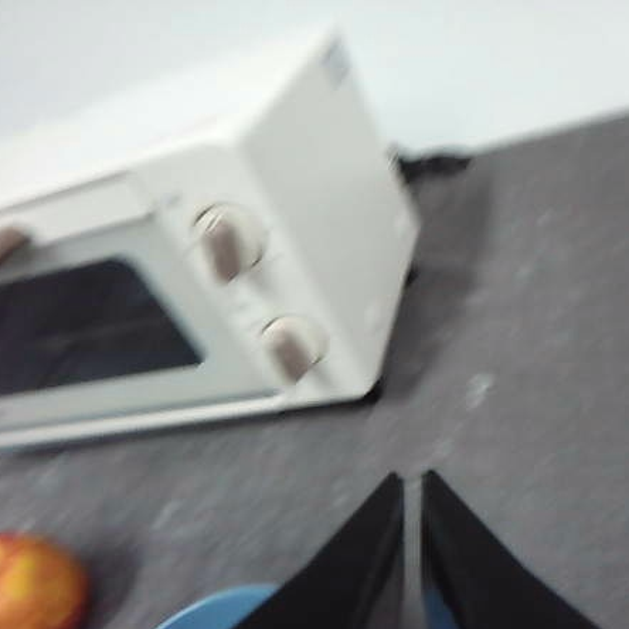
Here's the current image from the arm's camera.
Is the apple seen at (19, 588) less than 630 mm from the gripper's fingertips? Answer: Yes.
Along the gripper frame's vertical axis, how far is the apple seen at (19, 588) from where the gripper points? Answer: 168 mm down.
